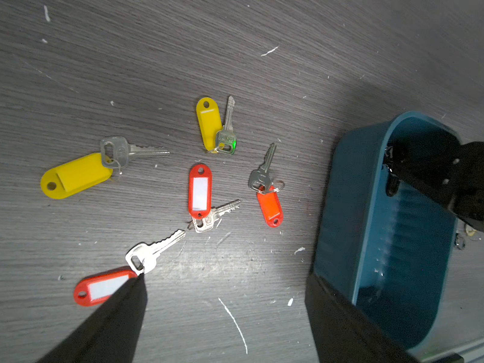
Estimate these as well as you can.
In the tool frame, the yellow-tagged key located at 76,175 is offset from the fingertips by 11.1 cm to the left, 1.7 cm up and 7.7 cm forward.
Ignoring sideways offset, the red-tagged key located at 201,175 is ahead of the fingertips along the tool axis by 11.1 cm.
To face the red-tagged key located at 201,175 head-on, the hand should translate 1.8 cm to the left and 0.0 cm up.
